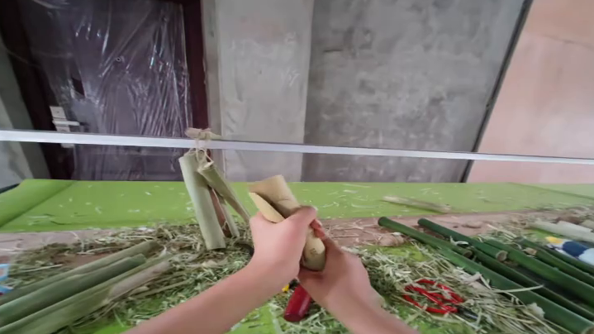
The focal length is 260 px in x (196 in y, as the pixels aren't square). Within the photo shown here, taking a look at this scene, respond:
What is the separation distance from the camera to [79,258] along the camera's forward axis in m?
0.478

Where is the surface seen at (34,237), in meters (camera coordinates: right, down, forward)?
(-0.539, 0.198, 0.556)

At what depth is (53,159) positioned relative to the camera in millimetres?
1863

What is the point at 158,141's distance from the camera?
1.912ft

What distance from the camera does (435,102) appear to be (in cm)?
269.7

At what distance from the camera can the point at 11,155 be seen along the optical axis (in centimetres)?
166.0

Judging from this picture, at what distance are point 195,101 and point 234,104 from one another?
18.20 inches

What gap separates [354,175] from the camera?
257.5 centimetres

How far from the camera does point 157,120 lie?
1.993 meters

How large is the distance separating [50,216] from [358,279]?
82.2 centimetres

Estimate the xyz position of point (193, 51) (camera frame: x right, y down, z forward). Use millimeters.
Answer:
(-617, -897, 1872)

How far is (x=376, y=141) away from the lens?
2.543 m

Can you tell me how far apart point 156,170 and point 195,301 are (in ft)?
6.710

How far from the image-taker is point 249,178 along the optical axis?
183.4cm

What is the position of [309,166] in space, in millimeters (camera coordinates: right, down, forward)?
(118, 13, 2438)

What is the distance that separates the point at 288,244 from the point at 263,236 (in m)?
0.029
